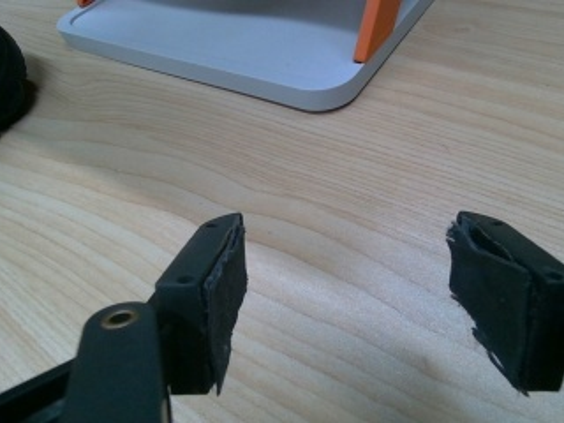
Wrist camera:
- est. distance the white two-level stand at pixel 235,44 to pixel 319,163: 0.11m.
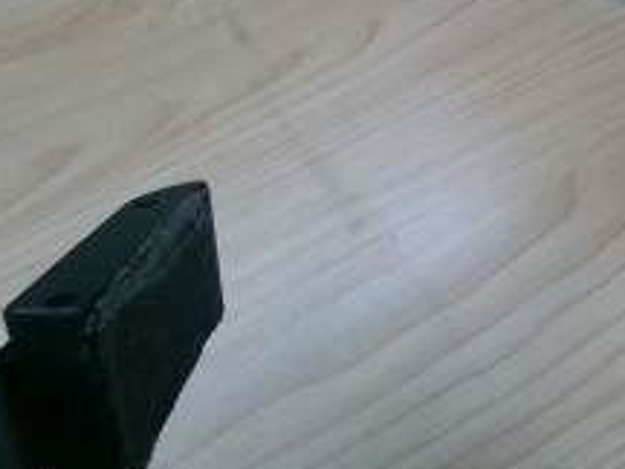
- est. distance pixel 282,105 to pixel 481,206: 0.08m.
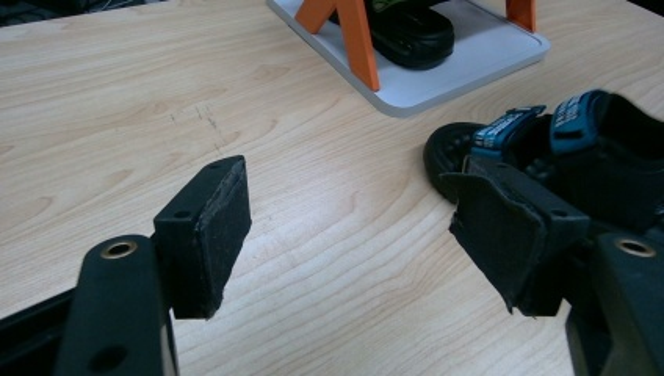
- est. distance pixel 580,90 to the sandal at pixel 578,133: 0.23m.
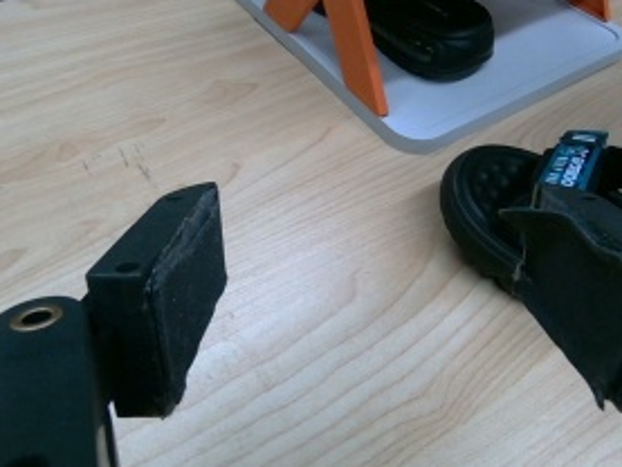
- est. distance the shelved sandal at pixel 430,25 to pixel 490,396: 0.24m.
